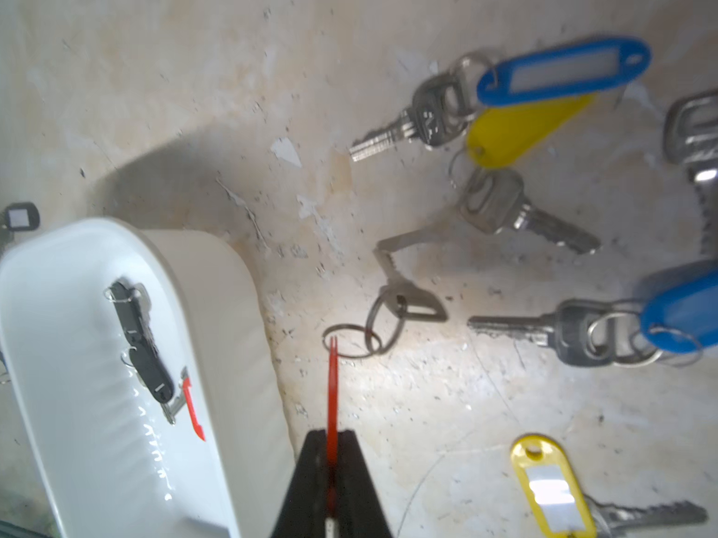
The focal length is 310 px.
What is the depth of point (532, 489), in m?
0.141
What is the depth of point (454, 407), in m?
0.152
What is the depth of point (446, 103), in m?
0.131
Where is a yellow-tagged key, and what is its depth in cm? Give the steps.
Pixel: (540, 463)
Edges: (529, 502), (577, 482)
Span in pixels = sqrt((577 - 529)**2 + (502 - 482)**2) = 52 px
Real span ~ 2.2 cm
Depth = focal length * real span / span in pixels = 310 * 2.2 / 52 = 13.1 cm
